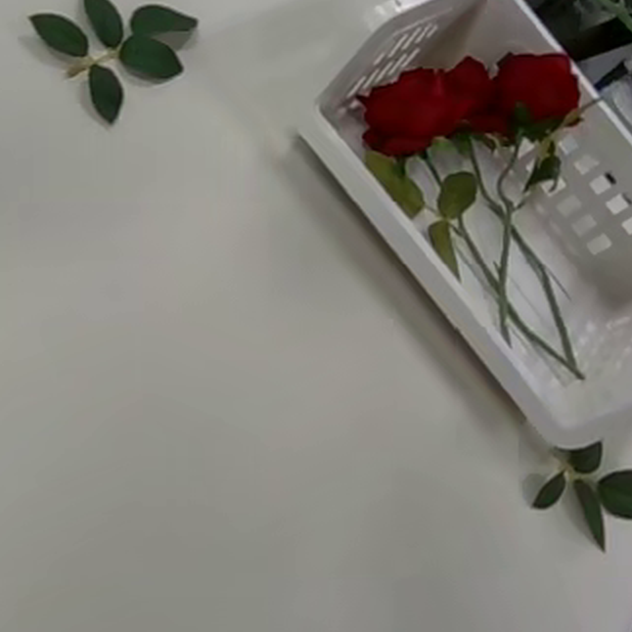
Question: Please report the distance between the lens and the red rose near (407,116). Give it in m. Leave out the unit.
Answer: 0.628

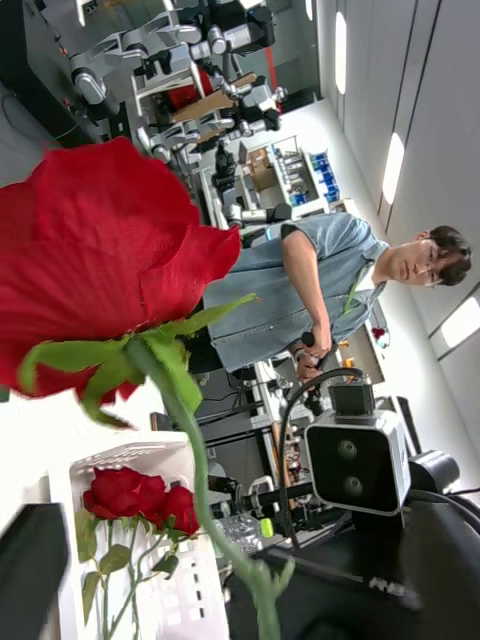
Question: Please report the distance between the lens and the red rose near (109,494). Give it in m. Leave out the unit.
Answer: 0.526

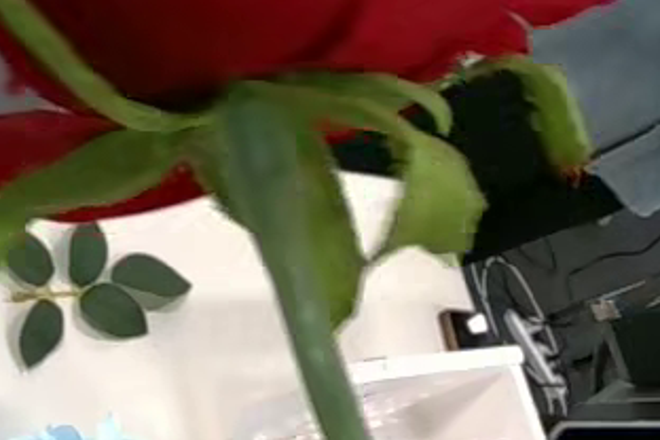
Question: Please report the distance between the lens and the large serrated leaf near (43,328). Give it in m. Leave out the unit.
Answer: 0.525

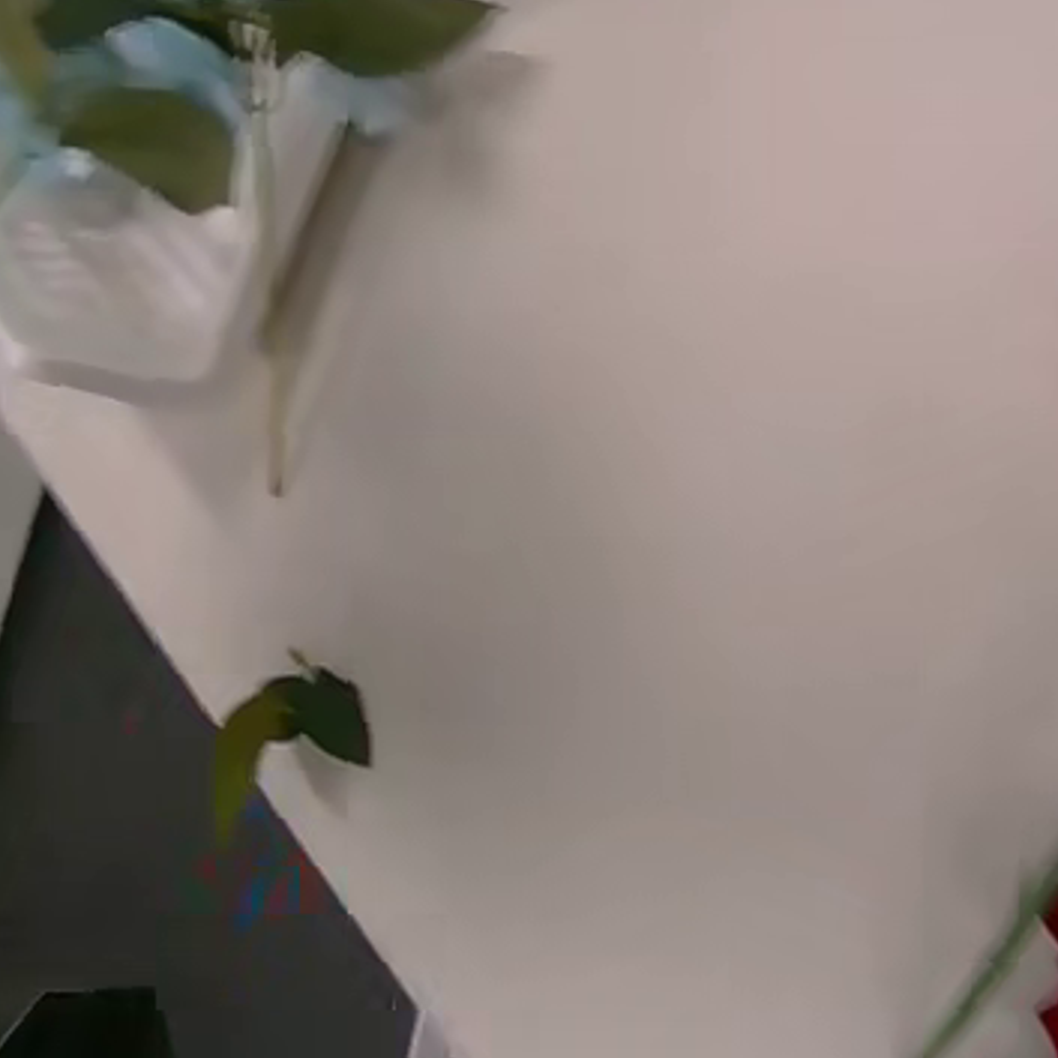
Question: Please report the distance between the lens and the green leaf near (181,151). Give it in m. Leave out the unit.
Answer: 0.656

